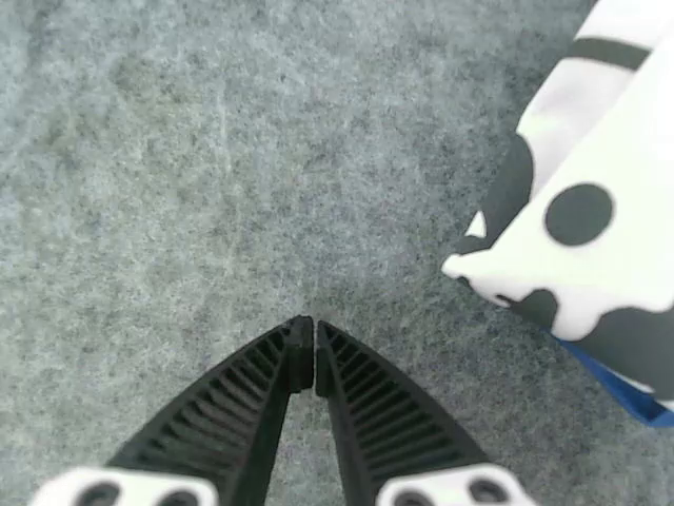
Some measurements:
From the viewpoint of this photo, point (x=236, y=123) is 14 cm away.
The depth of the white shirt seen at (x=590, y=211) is 8 cm.
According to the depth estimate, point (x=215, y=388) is 10 cm from the camera.
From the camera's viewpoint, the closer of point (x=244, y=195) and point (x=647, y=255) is point (x=647, y=255).
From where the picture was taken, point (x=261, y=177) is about 14 cm away.
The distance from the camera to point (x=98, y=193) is 14 cm.
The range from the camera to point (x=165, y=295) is 14 cm.
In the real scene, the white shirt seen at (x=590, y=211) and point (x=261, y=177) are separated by 9 cm, point to point.
